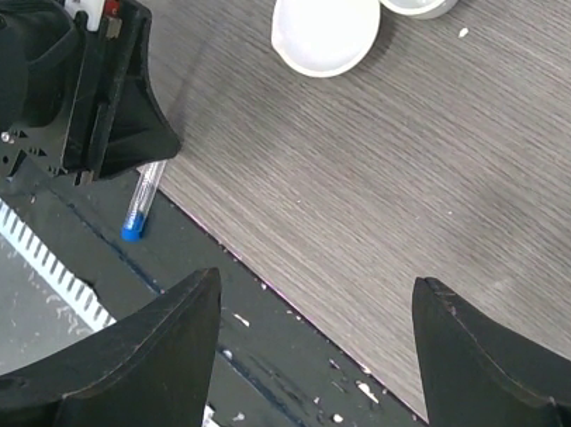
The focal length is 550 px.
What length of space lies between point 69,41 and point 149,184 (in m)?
0.153

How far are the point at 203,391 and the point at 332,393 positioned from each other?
0.745ft

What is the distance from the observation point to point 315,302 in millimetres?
341

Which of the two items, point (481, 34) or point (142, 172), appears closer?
point (481, 34)

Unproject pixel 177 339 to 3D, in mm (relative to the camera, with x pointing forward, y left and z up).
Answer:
(108, 21, -24)

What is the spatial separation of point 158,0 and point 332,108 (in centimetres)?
15.3

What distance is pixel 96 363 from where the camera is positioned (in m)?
0.085

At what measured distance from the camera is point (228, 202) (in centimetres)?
36.7

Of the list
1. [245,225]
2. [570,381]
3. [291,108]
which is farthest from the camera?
[245,225]

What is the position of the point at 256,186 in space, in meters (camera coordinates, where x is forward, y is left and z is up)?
(0.356, 0.018, 0.017)

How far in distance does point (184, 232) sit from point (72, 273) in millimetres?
114

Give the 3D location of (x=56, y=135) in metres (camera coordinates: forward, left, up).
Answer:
(0.281, 0.113, 0.039)

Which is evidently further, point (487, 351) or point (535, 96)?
point (535, 96)

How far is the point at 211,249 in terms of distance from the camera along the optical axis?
37.6cm

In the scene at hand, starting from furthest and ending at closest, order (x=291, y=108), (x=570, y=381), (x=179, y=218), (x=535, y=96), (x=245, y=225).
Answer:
1. (x=179, y=218)
2. (x=245, y=225)
3. (x=291, y=108)
4. (x=535, y=96)
5. (x=570, y=381)

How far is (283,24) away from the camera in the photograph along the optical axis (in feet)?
1.038

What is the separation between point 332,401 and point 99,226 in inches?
8.53

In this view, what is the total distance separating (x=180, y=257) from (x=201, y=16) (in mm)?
163

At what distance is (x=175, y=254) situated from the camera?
0.391m

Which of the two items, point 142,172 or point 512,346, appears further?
point 142,172

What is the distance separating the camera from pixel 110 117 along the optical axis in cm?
29.3

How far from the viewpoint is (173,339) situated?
0.342 ft

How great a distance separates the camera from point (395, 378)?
31.9cm
